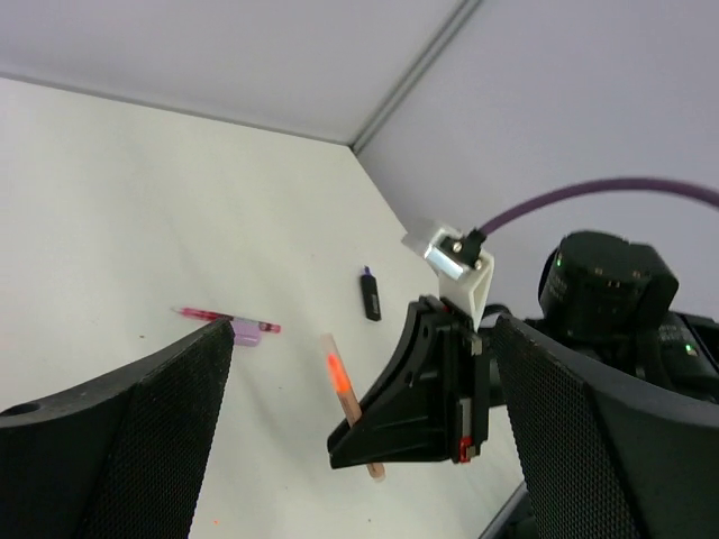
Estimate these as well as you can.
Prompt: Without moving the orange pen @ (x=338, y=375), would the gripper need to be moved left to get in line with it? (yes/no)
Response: Yes.

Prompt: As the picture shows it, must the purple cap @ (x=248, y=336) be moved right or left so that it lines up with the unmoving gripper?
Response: Right.

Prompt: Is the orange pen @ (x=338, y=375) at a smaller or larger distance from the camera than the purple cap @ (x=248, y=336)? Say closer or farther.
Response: Closer.

